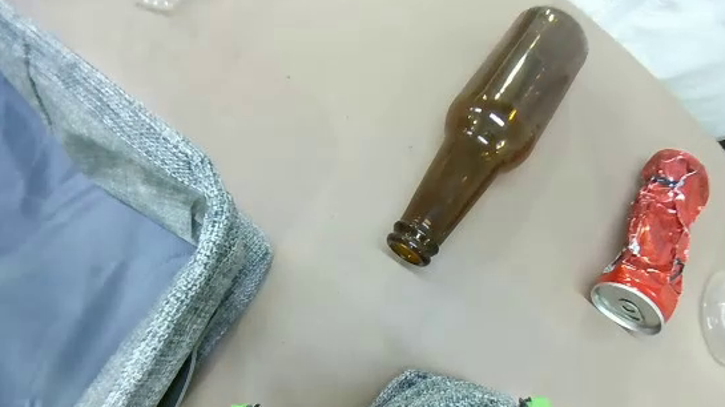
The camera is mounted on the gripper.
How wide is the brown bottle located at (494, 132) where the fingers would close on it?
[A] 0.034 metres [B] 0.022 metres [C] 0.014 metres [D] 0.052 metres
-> D
